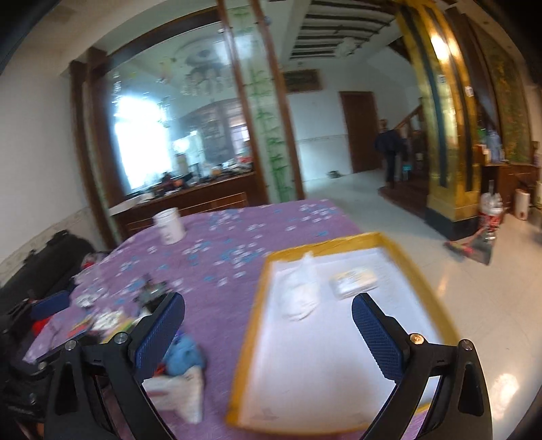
1. Judging by depth only, is the tissue pack at (354, 283) nearer to the viewer than the white jar at (169, 226)? (Y/N)
Y
2. Judging by depth only, is the yellow-rimmed white foam tray at (252, 325) nearer to the viewer than the small black gadget at (152, 292)? (Y/N)
Y
3. Judging by depth only, is the crumpled white bag at (301, 300) nearer to the viewer than the spot at pixel (287, 152)? (Y/N)
Y
4. Judging by depth only, is the white pack at (181, 394) nearer to the viewer than the spot at pixel (259, 163)? (Y/N)
Y
5. Judging by depth only, is the spot at pixel (161, 110) nearer to the viewer than the spot at pixel (362, 139)? (Y/N)
Y
